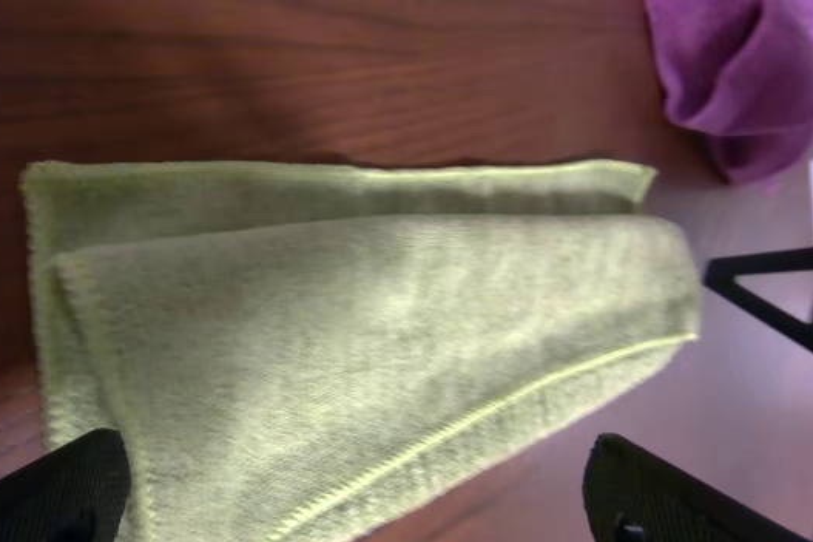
Select left or right: where is the gripper relative to the purple cloth at pixel (745, 67) in the picture?
A. right
B. left
B
Tell me: is the purple cloth at pixel (745, 67) closer to or farther from the camera than the green cloth at pixel (332, 329)?
A. closer
B. farther
B
is the green cloth at pixel (332, 329) down or up from the purple cloth at pixel (745, 67) in the frame
A. up
B. down
B
